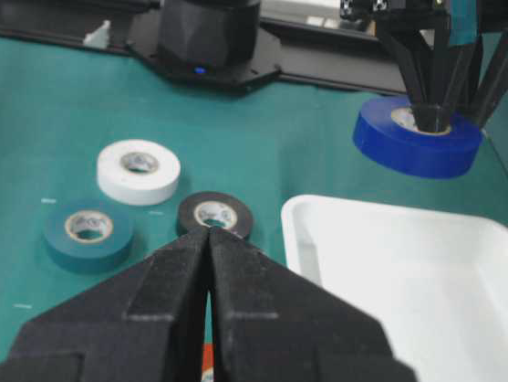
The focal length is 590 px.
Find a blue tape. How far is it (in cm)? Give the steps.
Position in the image: (417, 137)
Opposite edges: (356, 120), (474, 158)
Size in pixels = √((474 - 356)² + (158 - 120)²) = 124 px
Actual size ≈ 7.2 cm
Distance from the camera = focal length · actual size / size in pixels = 590 · 7.2 / 124 = 34.3 cm
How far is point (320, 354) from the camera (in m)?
0.06
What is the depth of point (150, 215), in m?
0.53
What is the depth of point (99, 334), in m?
0.07
